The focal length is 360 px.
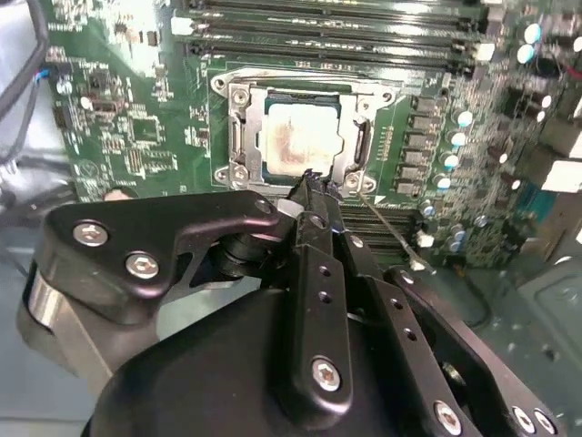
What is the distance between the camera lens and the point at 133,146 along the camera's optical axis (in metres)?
0.22

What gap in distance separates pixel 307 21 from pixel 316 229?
0.395 ft

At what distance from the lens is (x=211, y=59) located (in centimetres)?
19.3

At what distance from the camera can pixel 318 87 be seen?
0.20 metres

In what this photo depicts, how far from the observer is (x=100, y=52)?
0.19 meters

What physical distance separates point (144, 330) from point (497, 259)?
0.870ft

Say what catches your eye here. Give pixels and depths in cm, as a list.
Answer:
- cpu cover [301, 93]: 19.9 cm
- thin metal lever rod [395, 233]: 24.4 cm

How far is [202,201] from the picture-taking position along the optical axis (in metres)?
0.10

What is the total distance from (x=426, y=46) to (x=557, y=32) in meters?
0.07

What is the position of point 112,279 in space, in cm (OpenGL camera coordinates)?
(-3.1, -1.1, -6.4)

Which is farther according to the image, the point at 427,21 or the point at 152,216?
the point at 427,21

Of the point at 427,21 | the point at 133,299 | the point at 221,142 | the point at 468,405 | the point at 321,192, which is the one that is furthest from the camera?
the point at 221,142

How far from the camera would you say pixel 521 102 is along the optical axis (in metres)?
0.20

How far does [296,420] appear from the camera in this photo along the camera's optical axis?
0.06 meters

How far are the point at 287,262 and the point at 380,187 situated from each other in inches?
5.71

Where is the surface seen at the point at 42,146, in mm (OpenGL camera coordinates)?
(-162, 46, -234)

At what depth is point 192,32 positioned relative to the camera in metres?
0.17

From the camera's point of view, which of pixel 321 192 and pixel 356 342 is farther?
pixel 321 192
